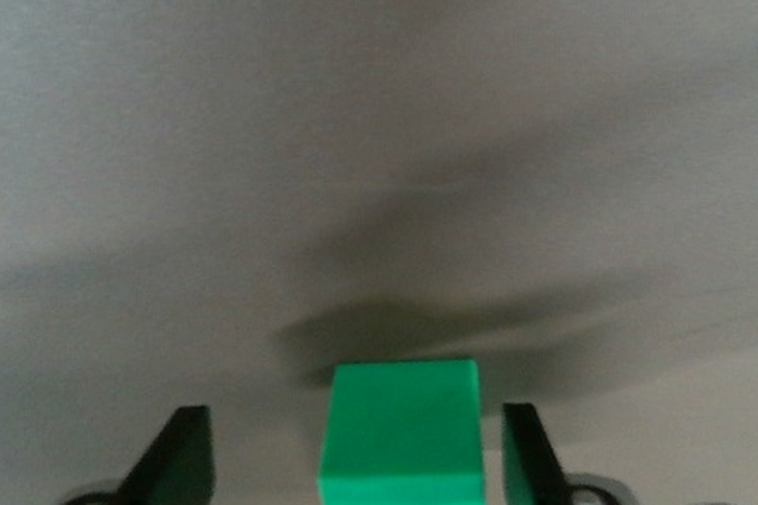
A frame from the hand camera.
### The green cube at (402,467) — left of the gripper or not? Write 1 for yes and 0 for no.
0

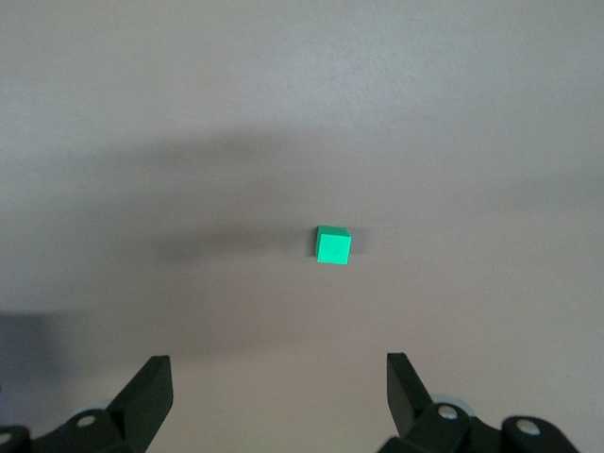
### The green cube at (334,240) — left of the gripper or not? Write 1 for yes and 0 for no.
0

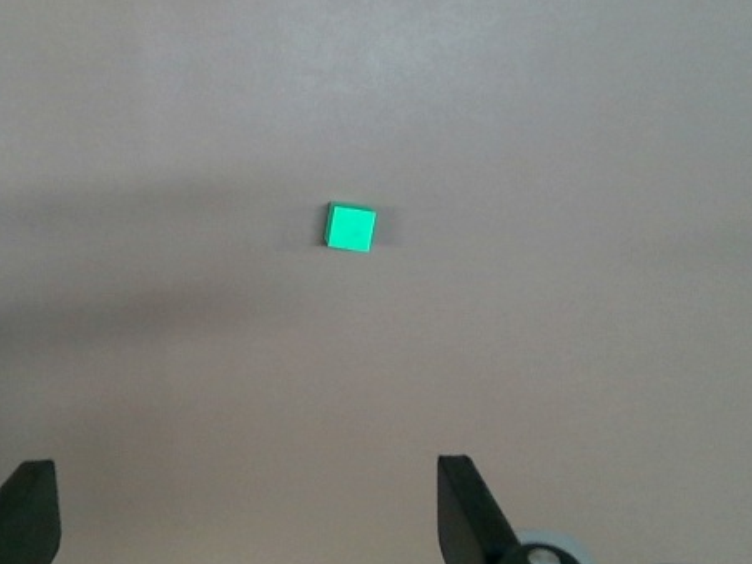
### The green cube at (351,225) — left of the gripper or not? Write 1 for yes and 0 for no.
0

